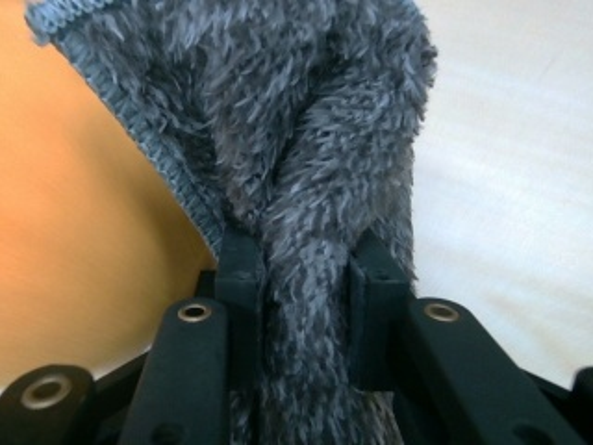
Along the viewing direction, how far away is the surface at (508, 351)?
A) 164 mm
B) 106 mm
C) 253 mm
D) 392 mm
A)

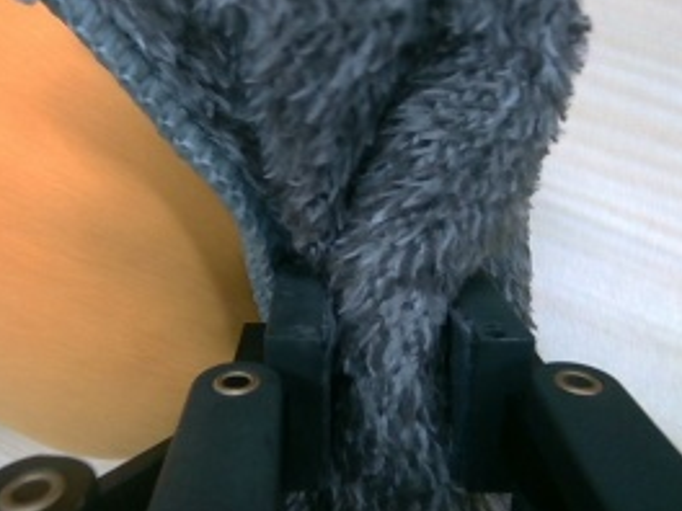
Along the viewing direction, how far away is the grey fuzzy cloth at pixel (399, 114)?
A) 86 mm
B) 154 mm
A)

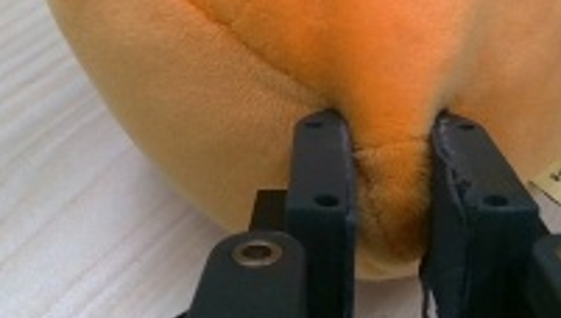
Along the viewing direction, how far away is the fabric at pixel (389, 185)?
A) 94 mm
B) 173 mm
A)

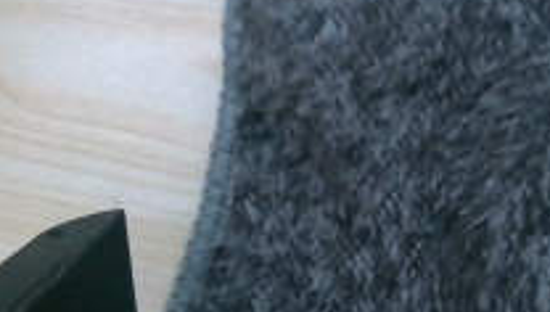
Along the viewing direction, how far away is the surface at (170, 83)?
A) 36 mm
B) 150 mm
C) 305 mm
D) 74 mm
B)

